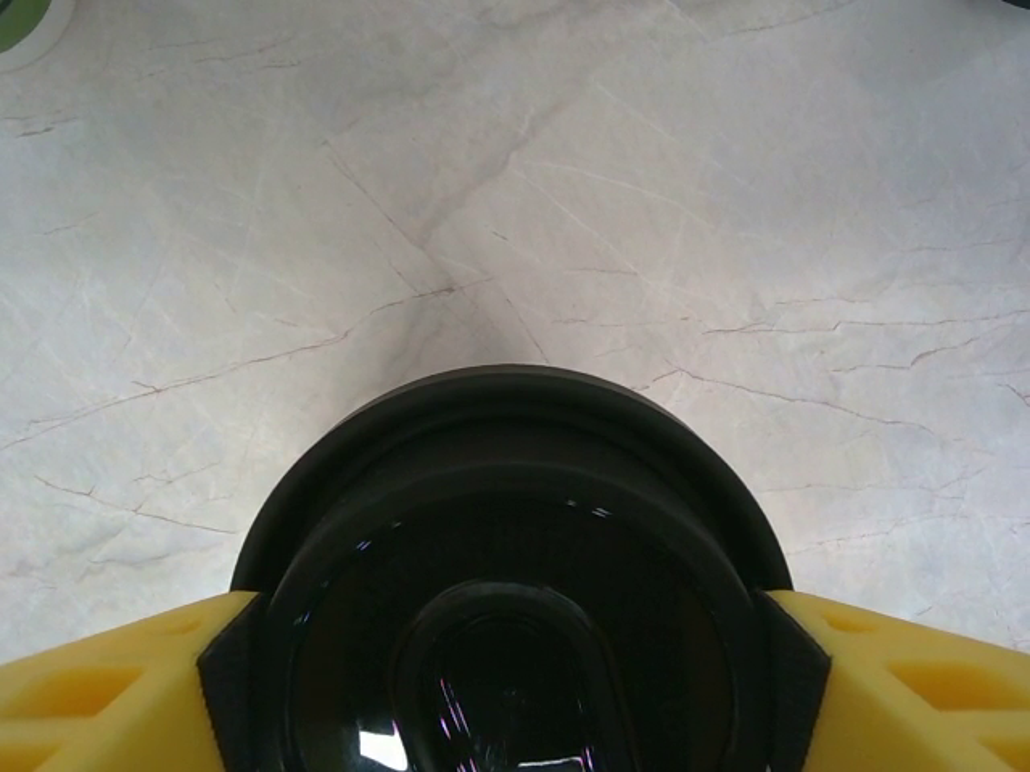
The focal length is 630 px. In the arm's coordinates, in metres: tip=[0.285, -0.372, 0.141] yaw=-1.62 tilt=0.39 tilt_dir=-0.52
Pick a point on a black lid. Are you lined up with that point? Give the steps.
Black lid: pixel (515, 483)
Going straight down, the gripper lands at: (511, 627)
Offset right in the image: about -0.001 m
Offset up in the image: about 0.024 m
Image right, in the arm's axes = (cos(yaw), sin(yaw)) = (cos(-1.62), sin(-1.62)) = (-0.049, -0.999)
Image up, in the arm's axes = (-sin(yaw), cos(yaw)) = (0.999, -0.049)
Move = offset right * image right + offset up * image up = -0.001 * (-0.049, -0.999) + 0.024 * (0.999, -0.049) = (0.024, 0.000) m
New position = tip + move = (0.285, -0.372) + (0.024, 0.000) = (0.309, -0.372) m
Distance to move = sqrt(0.024^2 + 0.000^2) = 0.024 m
Lined up (within 0.02 m)? 0.024 >= 0.02, so no
